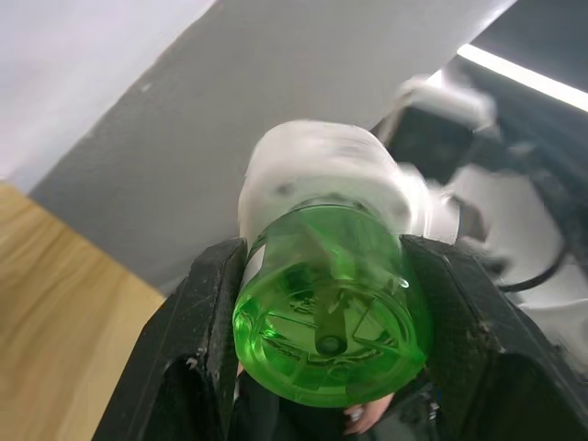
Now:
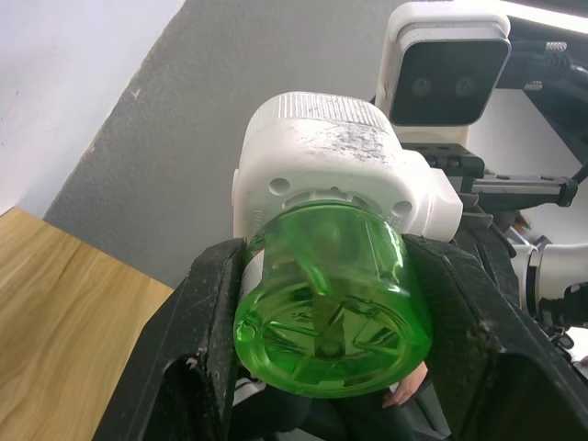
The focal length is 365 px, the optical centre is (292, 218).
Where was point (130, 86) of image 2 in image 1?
[139, 80]
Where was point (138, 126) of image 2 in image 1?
[141, 119]
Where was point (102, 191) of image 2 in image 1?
[93, 178]
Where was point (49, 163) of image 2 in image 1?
[46, 142]
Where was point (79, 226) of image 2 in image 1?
[63, 210]
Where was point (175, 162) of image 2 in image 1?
[172, 160]
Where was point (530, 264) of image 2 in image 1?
hidden
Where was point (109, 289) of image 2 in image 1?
[87, 279]
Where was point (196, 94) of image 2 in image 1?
[204, 97]
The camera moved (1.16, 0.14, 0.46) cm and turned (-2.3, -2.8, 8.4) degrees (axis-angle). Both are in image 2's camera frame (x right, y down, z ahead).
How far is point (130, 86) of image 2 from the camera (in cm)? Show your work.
Same point in image 1: (139, 80)
Lens distortion: small
Without the rotation = (139, 80) rotated by (2.3, 2.8, -8.4) degrees = (138, 89)
Disparity in x = 138 - 130 = 8 px, too small to triangulate
Estimated depth ≈ 55.4 cm
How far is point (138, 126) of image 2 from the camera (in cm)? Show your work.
Same point in image 1: (141, 119)
Lens distortion: small
Without the rotation = (141, 119) rotated by (2.3, 2.8, -8.4) degrees = (146, 127)
Disparity in x = 146 - 138 = 8 px, too small to triangulate
Estimated depth ≈ 59.4 cm
